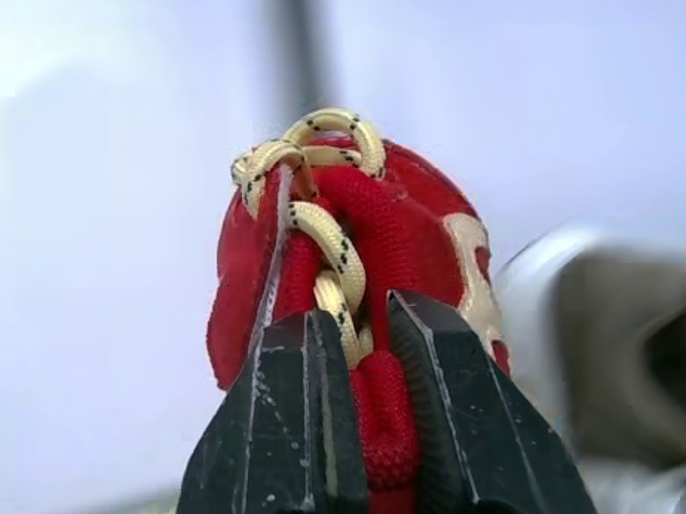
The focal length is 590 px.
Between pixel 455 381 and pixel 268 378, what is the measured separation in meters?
0.022

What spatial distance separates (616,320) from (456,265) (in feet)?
0.664

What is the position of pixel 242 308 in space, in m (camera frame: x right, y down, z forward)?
(-0.020, 0.010, 0.114)

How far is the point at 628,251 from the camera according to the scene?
1.036ft

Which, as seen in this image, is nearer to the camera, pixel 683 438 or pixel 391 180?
pixel 391 180

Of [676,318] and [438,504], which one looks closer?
[438,504]

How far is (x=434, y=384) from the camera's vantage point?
0.070 m

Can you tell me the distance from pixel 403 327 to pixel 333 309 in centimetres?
1.7

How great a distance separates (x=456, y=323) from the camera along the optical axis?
0.082 meters

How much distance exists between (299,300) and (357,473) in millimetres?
44

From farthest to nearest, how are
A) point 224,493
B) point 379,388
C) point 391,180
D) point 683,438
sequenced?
point 683,438 → point 391,180 → point 379,388 → point 224,493

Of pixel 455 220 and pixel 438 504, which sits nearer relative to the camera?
pixel 438 504

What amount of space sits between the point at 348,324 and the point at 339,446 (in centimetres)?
3.7

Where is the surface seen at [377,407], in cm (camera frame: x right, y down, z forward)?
(0.5, 2.0, 7.8)

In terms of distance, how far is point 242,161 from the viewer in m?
0.132

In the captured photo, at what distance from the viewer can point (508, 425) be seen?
0.217 ft

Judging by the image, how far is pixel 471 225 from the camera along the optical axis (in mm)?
131

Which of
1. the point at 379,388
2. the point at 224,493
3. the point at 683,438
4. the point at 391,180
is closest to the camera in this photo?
the point at 224,493

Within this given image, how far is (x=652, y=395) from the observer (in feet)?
0.970

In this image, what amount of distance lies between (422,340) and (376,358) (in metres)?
0.013

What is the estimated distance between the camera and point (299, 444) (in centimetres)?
6.1

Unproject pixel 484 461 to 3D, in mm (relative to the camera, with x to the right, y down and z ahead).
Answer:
(15, 21, 62)

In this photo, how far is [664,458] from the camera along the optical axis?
28.0 cm
